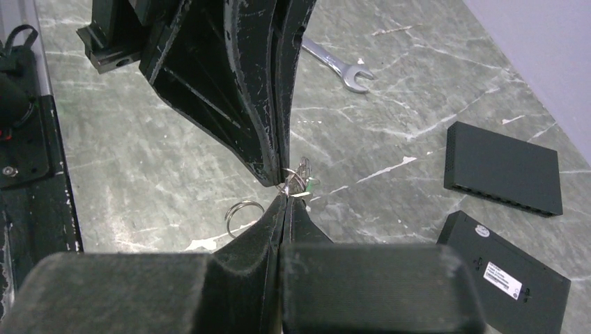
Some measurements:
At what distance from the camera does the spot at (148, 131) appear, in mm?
394 millimeters

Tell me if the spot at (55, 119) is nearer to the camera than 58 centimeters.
Yes

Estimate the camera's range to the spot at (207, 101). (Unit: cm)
14 centimeters

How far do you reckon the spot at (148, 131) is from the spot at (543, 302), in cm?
53 centimeters

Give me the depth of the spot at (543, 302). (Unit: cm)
36 centimeters

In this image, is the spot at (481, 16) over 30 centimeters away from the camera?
Yes

